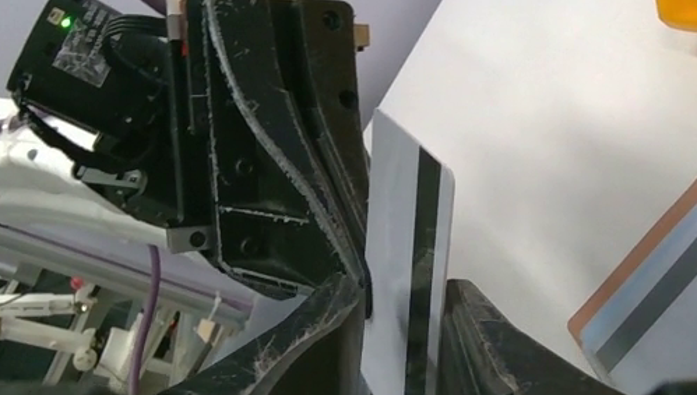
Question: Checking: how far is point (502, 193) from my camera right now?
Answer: Approx. 0.413 meters

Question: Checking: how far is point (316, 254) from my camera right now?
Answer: Approx. 0.199 meters

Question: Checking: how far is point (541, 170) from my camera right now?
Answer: Approx. 0.381 meters

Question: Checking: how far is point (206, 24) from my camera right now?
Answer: Approx. 0.224 meters

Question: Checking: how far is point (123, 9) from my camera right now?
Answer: Approx. 0.668 meters

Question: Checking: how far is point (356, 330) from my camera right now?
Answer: Approx. 0.129 meters

